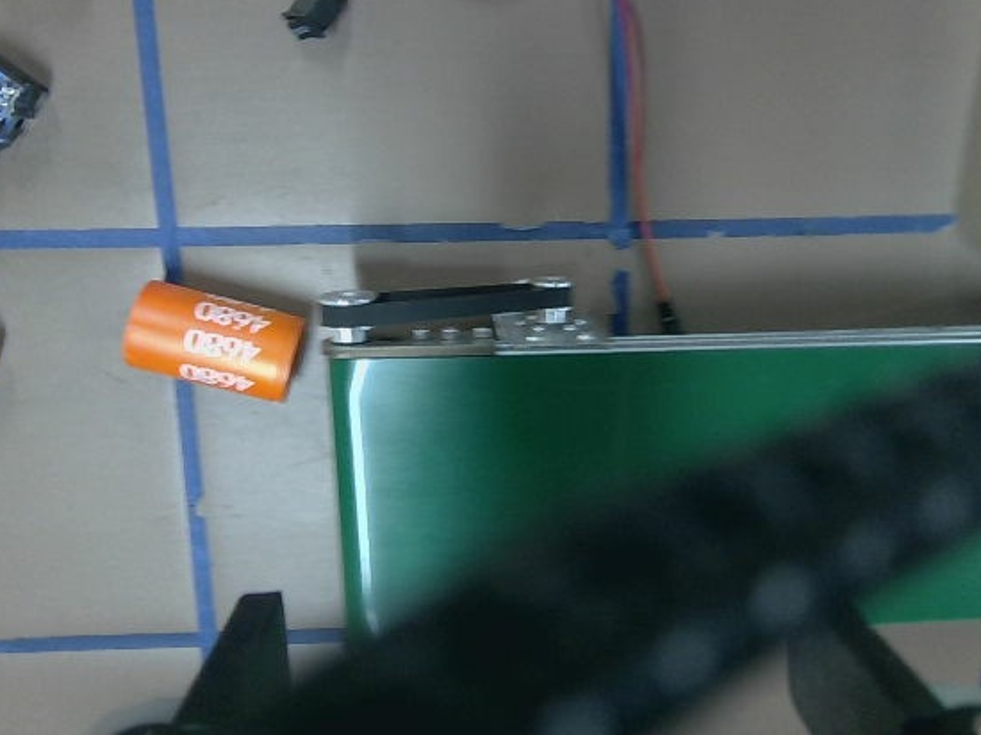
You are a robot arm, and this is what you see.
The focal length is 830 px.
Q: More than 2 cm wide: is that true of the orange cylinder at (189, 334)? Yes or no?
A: yes
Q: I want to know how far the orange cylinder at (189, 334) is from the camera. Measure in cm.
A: 40.6
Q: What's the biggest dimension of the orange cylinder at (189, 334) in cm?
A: 8.3
